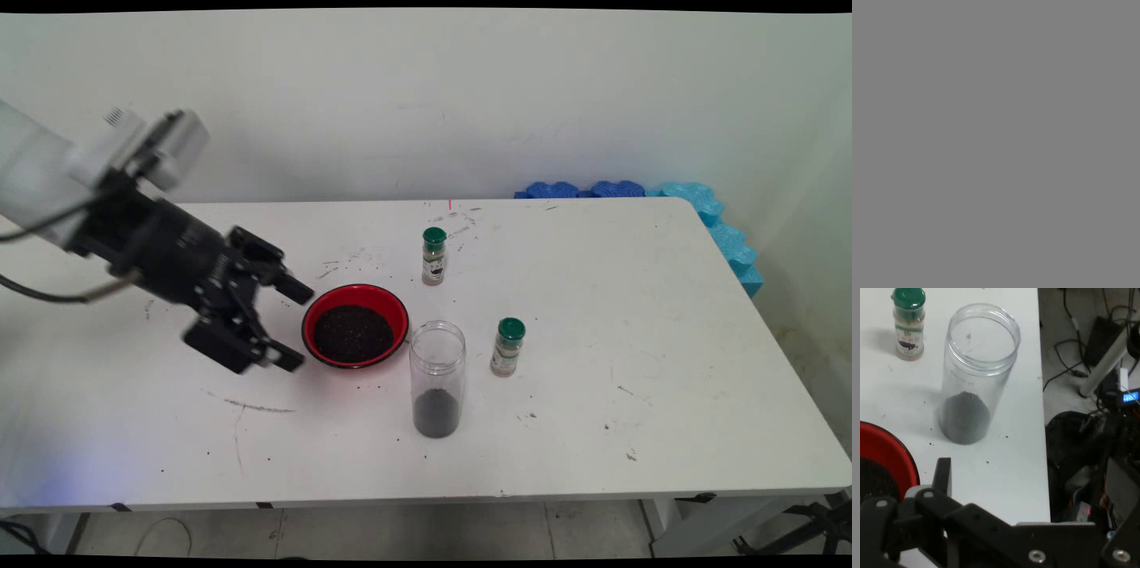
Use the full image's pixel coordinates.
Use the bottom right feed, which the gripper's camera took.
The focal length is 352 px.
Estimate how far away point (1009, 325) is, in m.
0.309
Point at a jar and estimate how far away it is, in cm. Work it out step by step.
Location: (979, 375)
Edge pixels: (943, 367), (1006, 381)
Size in the image = √((1006 - 943)² + (381 - 367)²) = 65 px
Physical size ≈ 6.0 cm
Distance = focal length × physical size / size in the image = 352 × 6.0 / 65 = 32.5 cm
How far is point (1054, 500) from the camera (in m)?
0.834
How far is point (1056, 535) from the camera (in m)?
0.114
